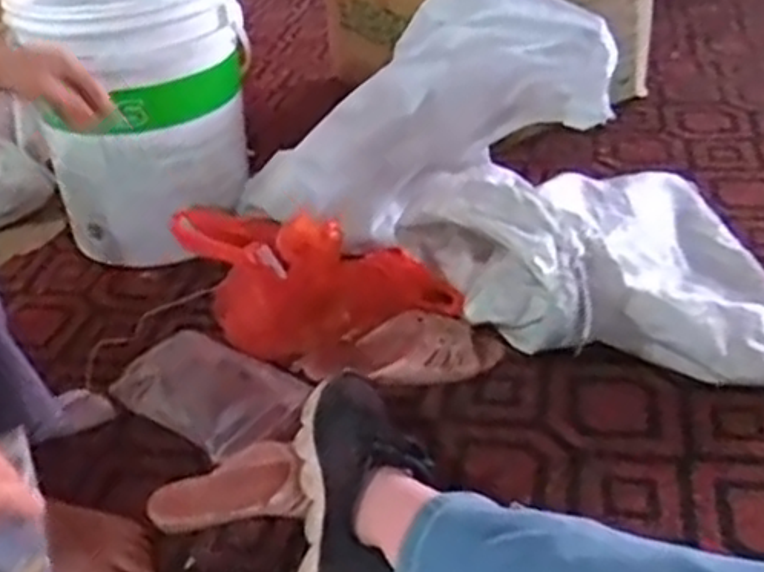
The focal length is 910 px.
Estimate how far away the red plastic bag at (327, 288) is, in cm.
105.1
